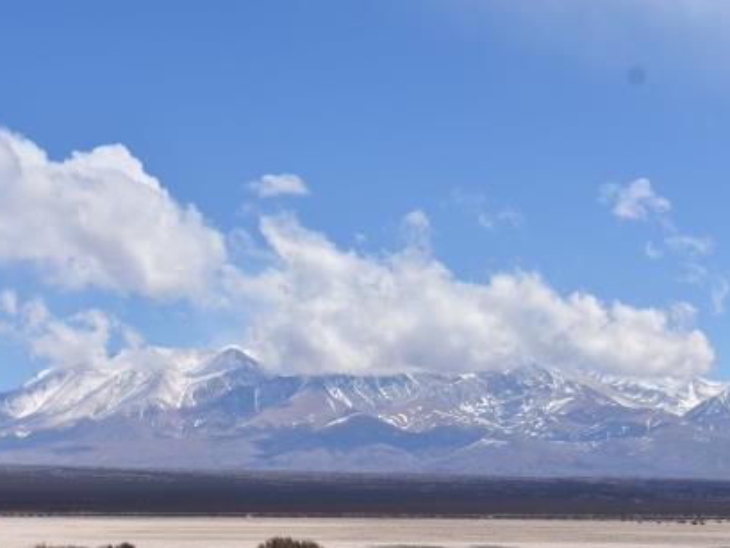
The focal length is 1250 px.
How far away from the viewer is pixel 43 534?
76.0 metres

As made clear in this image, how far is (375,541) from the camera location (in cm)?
6784

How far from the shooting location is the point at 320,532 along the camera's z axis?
7941cm

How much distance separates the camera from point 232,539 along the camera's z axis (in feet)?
229

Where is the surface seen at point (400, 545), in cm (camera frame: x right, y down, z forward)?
(179, 1376, 6389)

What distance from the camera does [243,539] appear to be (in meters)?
70.1

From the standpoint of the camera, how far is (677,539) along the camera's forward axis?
7347cm

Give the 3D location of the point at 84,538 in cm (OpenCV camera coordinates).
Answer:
(-1597, 1506, 7100)

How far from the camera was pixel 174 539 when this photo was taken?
69.0 meters

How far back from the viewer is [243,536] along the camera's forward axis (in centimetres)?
7444

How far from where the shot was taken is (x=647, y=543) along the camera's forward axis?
228 ft
